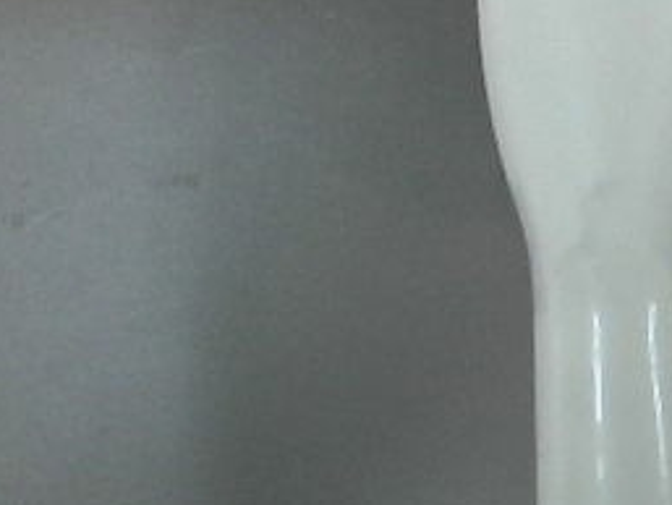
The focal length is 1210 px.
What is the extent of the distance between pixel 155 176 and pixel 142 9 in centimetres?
3.5

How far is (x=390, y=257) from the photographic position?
25.5 centimetres

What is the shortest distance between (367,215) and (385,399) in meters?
0.038

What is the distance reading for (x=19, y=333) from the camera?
27.0cm

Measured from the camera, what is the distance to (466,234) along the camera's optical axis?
0.252 metres

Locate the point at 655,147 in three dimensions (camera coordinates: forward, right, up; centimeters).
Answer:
(15.9, 4.3, 1.4)

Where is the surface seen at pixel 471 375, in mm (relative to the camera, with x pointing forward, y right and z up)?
(252, 28, -26)

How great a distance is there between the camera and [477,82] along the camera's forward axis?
9.90 inches

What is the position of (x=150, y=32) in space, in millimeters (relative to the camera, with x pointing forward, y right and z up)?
(264, -38, 46)

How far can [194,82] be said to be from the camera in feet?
0.861

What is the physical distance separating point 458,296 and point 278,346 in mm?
39

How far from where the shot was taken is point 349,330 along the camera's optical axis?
0.841ft

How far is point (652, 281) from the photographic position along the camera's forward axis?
156 millimetres

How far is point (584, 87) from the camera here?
0.528 ft

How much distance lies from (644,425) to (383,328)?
10.8cm

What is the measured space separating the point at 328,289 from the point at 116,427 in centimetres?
5.3

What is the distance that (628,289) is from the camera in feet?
0.510
